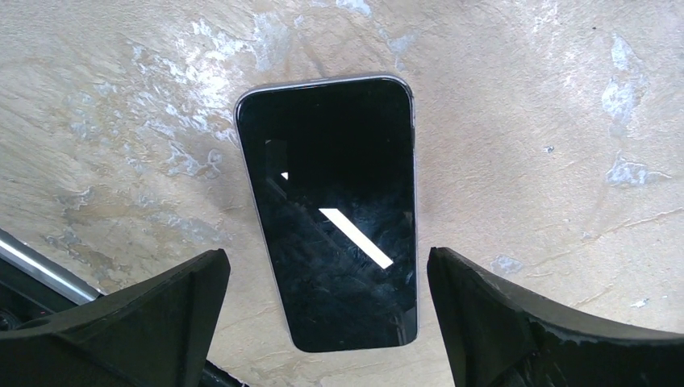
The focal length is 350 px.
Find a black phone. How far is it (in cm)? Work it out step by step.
Pixel: (331, 210)
Edge pixels: (260, 220), (415, 208)
Apparent size = sqrt((415 - 260)**2 + (220 - 208)**2) = 155 px
Actual size ~ 7.0 cm
Depth = focal length * actual size / apparent size = 350 * 7.0 / 155 = 15.8 cm
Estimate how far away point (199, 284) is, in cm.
12.1
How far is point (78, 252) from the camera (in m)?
0.18
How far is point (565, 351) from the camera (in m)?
0.06
